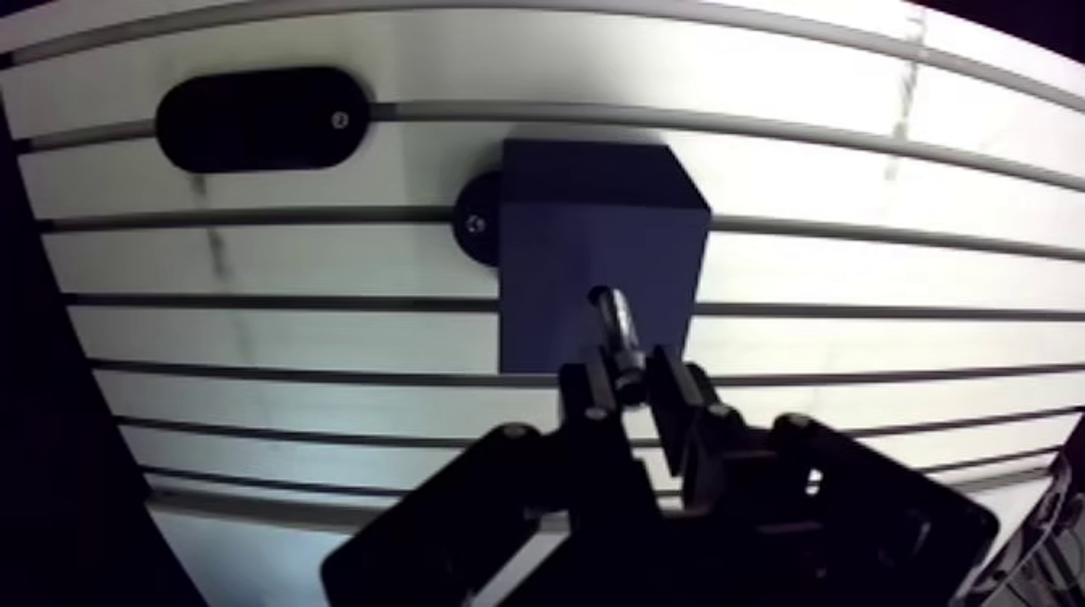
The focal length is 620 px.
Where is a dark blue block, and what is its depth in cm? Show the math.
Location: (604, 209)
Endpoints: (501, 256), (701, 256)
Size in the image = 701 − 501 = 200 px
True size ≈ 7.2 cm
Depth = focal length × true size ÷ size in the image = 620 × 7.2 ÷ 200 = 22.3 cm
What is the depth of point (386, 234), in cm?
29.0
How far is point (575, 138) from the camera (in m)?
0.265
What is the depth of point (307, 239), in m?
0.290
